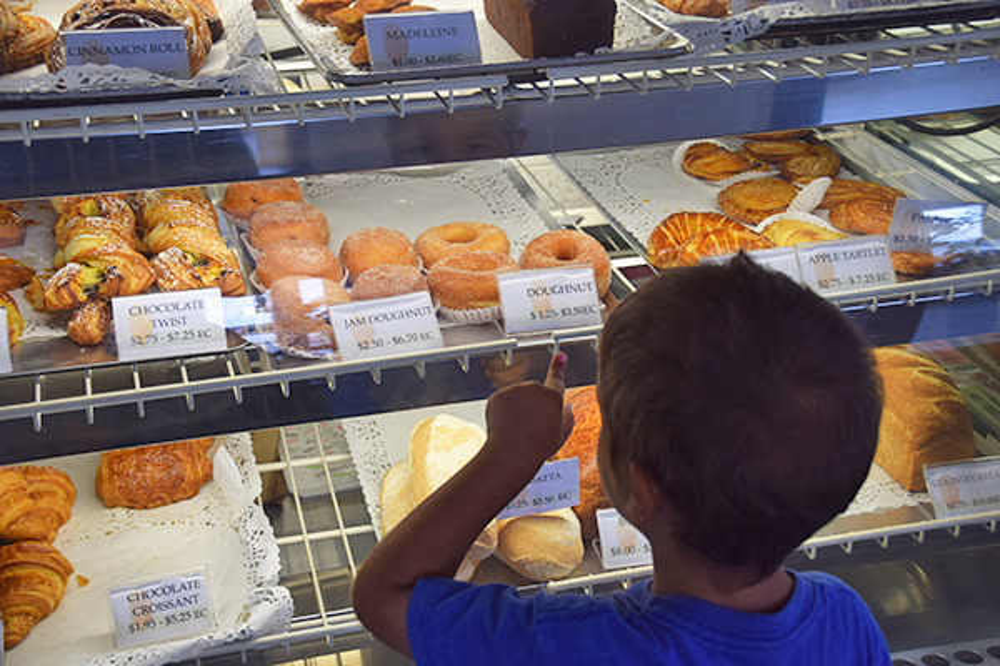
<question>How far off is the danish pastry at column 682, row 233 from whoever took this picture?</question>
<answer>about 1.46m</answer>
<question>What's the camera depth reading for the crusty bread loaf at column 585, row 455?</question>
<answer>about 1.48m</answer>
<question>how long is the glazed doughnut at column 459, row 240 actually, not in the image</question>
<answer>about 0.09m</answer>
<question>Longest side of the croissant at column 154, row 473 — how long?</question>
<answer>about 0.11m</answer>
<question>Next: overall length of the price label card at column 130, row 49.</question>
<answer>about 0.09m</answer>
